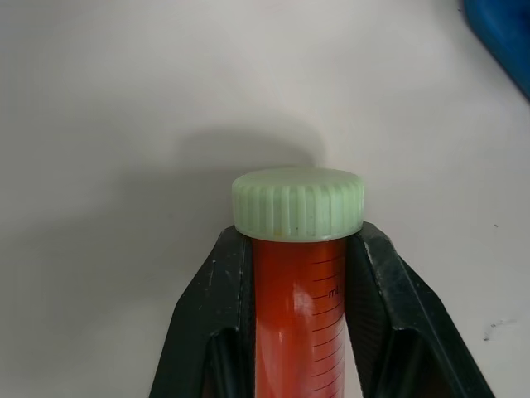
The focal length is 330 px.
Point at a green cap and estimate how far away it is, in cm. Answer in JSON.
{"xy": [282, 205], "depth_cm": 7.2}
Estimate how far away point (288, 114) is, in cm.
9.8
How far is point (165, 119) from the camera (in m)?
0.094
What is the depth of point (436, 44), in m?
0.101
